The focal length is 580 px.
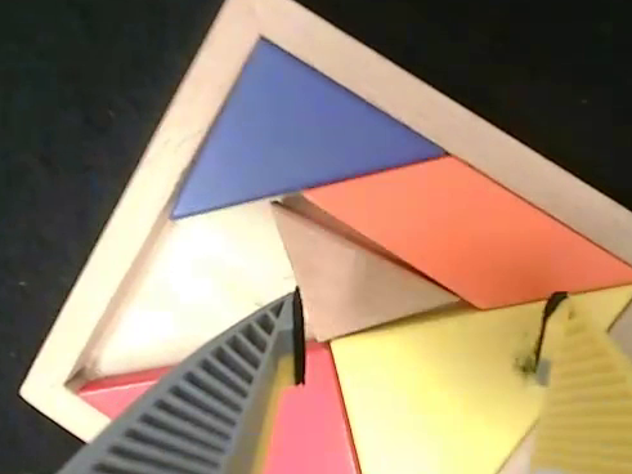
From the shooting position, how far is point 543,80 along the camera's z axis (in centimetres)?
12.8

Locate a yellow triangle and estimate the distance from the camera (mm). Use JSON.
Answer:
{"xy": [435, 424], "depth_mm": 145}

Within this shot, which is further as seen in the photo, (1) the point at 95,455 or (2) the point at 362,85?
(2) the point at 362,85

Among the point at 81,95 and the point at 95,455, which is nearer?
the point at 95,455

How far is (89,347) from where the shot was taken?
0.520ft

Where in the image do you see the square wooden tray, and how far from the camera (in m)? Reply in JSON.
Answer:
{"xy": [358, 63], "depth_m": 0.130}

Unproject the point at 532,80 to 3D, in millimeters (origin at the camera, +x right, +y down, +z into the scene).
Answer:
(48, -35, 128)

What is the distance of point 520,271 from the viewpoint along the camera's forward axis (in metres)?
0.134

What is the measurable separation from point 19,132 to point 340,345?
0.100m

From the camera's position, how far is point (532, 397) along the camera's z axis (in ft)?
0.457

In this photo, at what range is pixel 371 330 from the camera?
0.472 feet

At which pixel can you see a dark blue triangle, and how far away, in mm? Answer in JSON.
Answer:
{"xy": [295, 133], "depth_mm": 139}

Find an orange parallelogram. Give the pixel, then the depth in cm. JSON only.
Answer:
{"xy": [474, 231], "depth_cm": 13.4}

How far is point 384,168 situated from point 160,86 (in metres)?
0.059

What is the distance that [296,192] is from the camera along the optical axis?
141mm

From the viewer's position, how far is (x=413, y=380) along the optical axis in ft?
0.471

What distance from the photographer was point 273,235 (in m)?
0.146

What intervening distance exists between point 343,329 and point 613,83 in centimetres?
8.3

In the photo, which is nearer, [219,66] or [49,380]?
[219,66]

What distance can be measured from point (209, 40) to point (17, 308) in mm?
91

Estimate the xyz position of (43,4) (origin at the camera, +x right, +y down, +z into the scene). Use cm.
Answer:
(-6.8, -5.8, 14.8)
